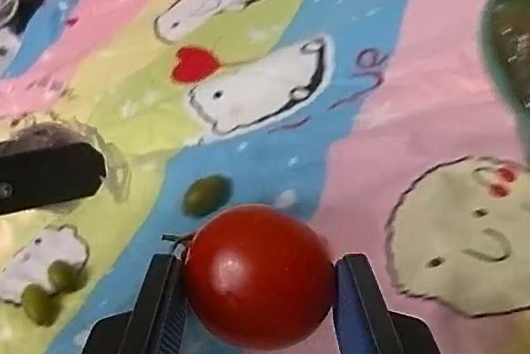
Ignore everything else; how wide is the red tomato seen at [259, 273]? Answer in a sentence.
I'd put it at 1.2 inches.

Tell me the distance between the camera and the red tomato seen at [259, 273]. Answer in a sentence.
It's about 4.4 inches away.

